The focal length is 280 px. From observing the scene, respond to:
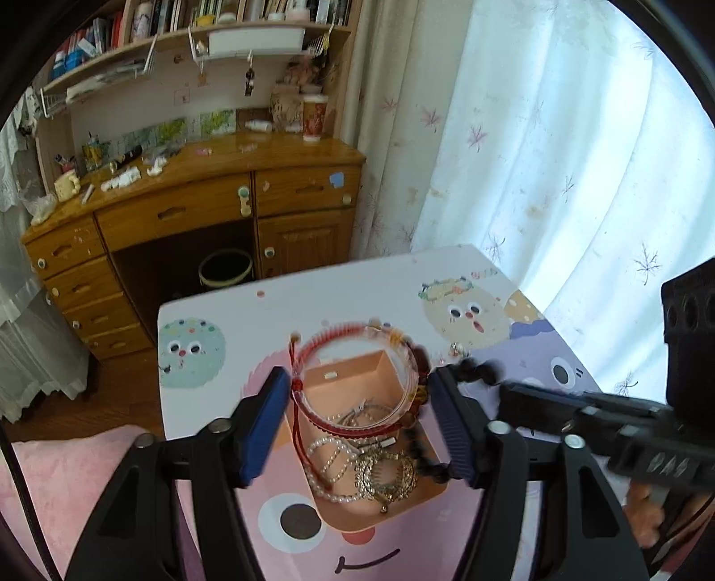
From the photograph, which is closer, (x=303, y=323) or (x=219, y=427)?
(x=219, y=427)

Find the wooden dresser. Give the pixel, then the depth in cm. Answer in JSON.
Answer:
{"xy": [188, 210], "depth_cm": 63.0}

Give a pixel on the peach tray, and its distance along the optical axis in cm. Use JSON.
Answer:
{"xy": [344, 371], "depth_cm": 31.5}

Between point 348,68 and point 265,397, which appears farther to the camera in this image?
point 348,68

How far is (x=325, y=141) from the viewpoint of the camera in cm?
85.5

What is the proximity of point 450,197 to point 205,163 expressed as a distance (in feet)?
2.175

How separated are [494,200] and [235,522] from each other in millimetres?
647

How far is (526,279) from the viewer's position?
1.650 ft

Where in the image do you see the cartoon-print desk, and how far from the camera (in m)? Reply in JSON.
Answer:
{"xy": [250, 313], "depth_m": 0.380}

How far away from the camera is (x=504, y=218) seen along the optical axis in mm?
508

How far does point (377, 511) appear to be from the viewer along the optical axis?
224 millimetres

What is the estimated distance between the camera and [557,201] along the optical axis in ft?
1.261

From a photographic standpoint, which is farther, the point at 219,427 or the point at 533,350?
the point at 533,350

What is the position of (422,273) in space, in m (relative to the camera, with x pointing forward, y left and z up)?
(0.500, -0.123, 0.055)

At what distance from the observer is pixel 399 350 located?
0.431ft

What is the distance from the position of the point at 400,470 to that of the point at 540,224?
0.483m

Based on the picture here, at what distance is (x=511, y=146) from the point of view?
0.433 m

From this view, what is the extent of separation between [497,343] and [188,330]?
1.568 ft

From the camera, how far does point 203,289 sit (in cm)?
101.5

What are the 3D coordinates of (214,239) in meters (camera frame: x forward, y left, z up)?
(1.048, 0.608, 0.273)
